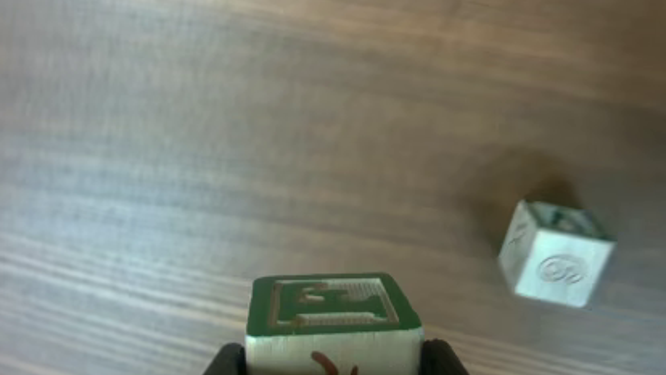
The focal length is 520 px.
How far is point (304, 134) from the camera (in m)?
0.219
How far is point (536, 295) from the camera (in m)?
0.205
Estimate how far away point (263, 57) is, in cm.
20.9
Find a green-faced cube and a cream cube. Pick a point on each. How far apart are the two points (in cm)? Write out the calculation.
Green-faced cube: at (332, 333), depth ≈ 8.3 cm
Cream cube: at (557, 245), depth ≈ 19.5 cm
Offset across the image ≈ 8.3 cm
Depth offset = 19.5 − 8.3 = 11.2 cm
Distance = √(offset across the image² + depth offset²) = √(8.3² + 11.2²) = 13.9 cm
